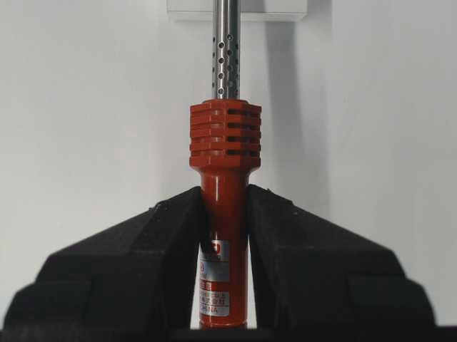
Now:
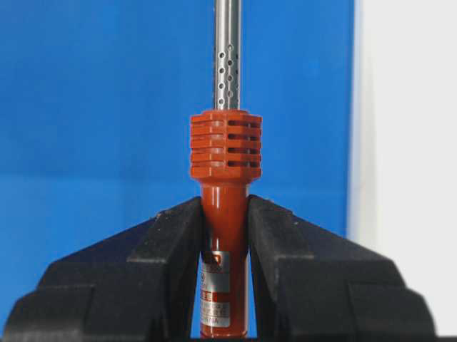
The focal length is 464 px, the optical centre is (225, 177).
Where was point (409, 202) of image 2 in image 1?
[63, 132]
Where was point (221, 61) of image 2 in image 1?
moved
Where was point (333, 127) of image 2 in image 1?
out of view
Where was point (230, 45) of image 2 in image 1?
moved
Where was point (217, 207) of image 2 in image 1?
moved
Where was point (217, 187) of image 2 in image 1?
moved
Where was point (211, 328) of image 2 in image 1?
moved
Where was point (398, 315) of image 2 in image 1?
on the gripper
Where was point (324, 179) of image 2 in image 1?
out of view
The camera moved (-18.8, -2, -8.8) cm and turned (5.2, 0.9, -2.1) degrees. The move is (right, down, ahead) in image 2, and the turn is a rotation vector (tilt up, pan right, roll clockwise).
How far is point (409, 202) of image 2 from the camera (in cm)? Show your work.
In image 1: (63, 132)
Lens distortion: small
With the camera's turn undone = (63, 132) rotated by (-5.2, -0.9, 2.1) degrees = (57, 168)
Parallax in x = 57 - 409 = -352 px
Pixels from centre = 57 - 225 = -168 px
Depth = (focal length * move right - pixels from centre * move ahead) / parallax = (464 * (-18.8) - (-168) * (-8.8)) / (-352) = (-8723.2 - 1478.4) / (-352) = -10201.6 / (-352) = 29.0 cm
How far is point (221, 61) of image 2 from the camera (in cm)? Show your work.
In image 1: it moved, so can't triangulate
Estimated depth ~ 15.6 cm
